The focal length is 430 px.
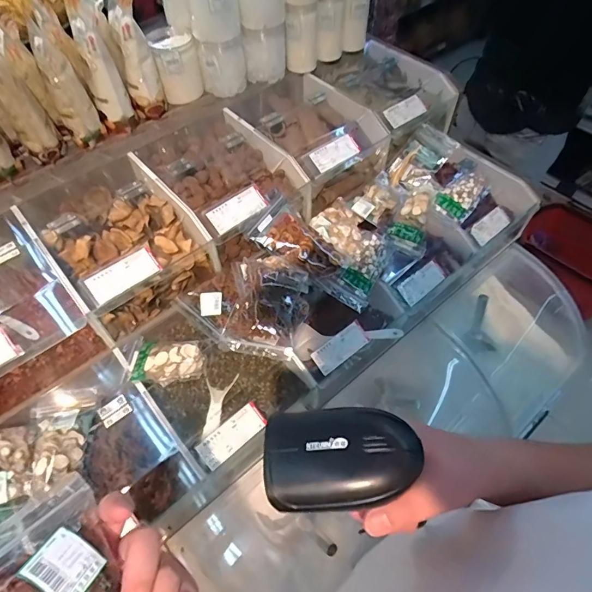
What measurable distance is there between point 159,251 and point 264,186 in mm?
216

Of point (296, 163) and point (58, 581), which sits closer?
point (58, 581)

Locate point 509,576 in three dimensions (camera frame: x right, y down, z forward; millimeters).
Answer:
(129, 170, 258)

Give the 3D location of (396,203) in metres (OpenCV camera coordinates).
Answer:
(0.184, -0.171, 0.785)

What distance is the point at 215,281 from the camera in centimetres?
66.7

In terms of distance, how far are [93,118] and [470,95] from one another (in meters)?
1.10

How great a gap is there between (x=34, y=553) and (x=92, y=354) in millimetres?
412

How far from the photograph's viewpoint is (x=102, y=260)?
616 mm

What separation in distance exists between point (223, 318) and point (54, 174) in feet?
1.20

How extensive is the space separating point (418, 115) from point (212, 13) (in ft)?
1.33

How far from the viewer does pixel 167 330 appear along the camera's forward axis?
0.70 metres

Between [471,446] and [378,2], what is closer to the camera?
[471,446]

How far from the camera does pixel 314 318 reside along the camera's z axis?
0.74 metres

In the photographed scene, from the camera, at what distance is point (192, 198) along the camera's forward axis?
2.279ft

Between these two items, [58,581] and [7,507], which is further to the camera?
[7,507]

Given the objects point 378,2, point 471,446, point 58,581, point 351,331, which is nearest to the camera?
point 58,581

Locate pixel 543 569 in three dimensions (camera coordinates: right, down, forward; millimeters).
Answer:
(144, 159, 248)

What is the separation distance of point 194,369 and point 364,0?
75.3cm

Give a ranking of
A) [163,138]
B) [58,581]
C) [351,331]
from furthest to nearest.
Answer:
[163,138], [351,331], [58,581]

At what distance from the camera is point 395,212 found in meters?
0.77

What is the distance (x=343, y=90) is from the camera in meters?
0.83

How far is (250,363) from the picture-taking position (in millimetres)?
681

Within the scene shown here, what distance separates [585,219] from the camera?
176.1 cm
